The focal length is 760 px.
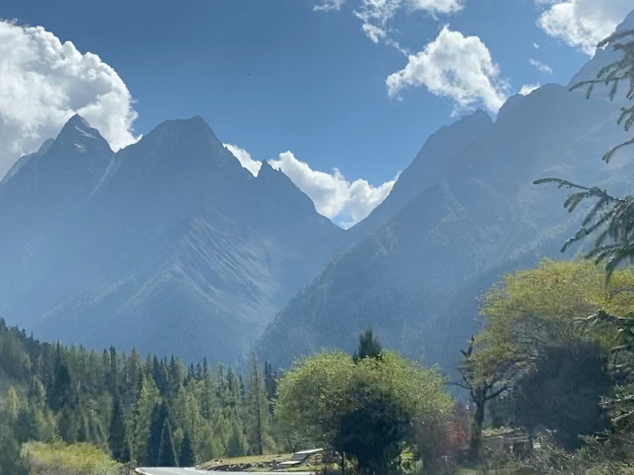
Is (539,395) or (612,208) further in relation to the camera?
(539,395)

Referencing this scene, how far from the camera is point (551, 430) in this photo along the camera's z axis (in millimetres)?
28282

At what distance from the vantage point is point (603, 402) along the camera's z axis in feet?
27.6

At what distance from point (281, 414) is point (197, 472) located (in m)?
46.8

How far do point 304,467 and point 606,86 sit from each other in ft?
204

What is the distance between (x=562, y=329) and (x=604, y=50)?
25444mm

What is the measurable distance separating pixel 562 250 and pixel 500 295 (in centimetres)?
3099

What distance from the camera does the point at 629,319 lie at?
21.0 ft

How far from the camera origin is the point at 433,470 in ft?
96.9

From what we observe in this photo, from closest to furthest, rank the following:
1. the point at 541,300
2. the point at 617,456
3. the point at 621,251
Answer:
the point at 621,251, the point at 617,456, the point at 541,300

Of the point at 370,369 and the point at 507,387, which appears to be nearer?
the point at 370,369

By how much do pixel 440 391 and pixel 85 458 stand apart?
21.0m

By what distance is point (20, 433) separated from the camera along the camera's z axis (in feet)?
237

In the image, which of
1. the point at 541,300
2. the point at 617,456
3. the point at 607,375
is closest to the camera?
the point at 617,456

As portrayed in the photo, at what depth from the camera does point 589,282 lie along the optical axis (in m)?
33.6

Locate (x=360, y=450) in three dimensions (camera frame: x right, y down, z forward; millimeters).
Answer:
(1526, 7815, 28424)

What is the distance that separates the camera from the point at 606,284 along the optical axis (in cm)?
723

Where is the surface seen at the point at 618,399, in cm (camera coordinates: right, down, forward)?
(242, 132, 657)

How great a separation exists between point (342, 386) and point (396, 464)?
3599 mm

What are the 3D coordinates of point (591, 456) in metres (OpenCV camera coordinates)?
(3.22, 2.60, 9.55)

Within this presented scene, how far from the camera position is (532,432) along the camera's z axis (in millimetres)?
29985

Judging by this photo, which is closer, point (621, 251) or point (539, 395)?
point (621, 251)

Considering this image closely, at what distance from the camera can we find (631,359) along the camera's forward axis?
6970mm
